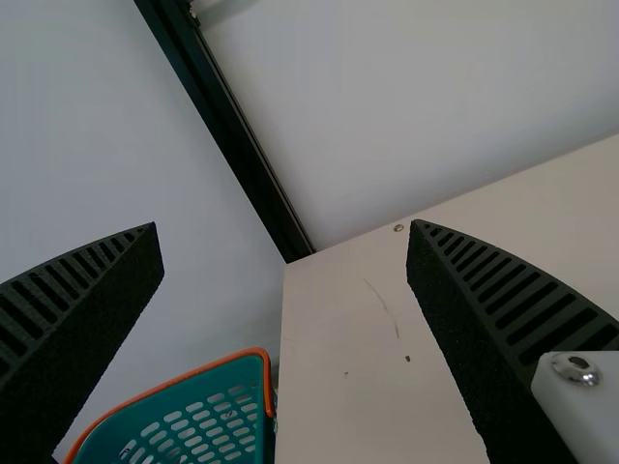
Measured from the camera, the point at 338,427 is 31.1 cm away.
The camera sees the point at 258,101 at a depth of 48.8 cm.
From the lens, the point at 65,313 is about 7.9 cm away.
